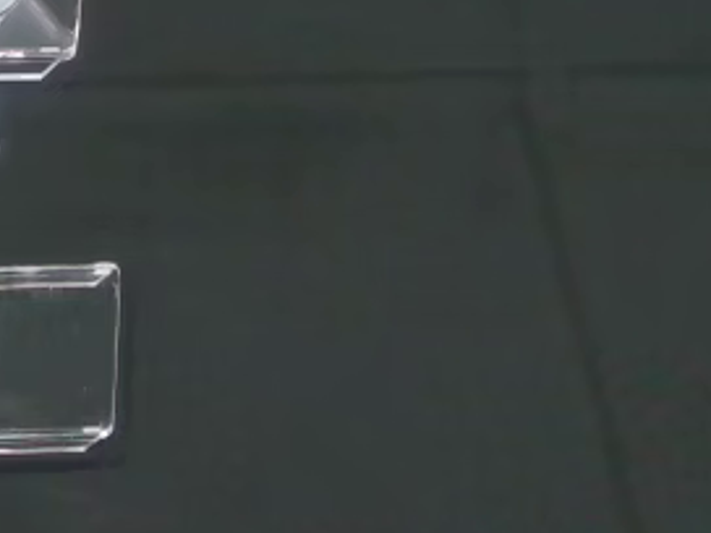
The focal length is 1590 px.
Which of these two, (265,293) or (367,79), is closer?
(265,293)

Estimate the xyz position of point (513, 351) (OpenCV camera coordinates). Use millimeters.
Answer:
(66, 35, 675)

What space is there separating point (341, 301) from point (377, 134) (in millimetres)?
116

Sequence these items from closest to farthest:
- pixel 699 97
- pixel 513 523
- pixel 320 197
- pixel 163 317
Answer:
pixel 513 523, pixel 163 317, pixel 320 197, pixel 699 97

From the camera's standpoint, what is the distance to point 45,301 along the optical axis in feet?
2.24

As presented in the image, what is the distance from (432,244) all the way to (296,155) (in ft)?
0.28

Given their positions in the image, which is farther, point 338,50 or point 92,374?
point 338,50

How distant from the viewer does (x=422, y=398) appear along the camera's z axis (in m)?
0.65

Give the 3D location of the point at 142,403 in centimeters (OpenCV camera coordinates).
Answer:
(-8.6, 5.5, 64.5)

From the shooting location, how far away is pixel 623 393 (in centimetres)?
66.2

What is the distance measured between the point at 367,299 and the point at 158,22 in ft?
0.75

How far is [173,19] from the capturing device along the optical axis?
0.83 meters

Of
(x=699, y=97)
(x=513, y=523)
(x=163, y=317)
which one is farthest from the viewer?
(x=699, y=97)

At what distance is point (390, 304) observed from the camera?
0.69 metres

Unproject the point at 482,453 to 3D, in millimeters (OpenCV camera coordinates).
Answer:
(49, 73, 635)

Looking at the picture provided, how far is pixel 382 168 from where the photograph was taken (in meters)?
0.75

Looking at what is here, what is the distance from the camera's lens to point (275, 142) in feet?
2.51

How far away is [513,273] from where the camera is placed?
2.322 ft

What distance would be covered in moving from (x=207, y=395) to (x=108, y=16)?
0.27 meters

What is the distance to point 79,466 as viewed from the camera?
24.47 inches

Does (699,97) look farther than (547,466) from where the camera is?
Yes

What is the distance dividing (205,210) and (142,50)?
0.418ft

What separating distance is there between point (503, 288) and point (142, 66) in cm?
23.0
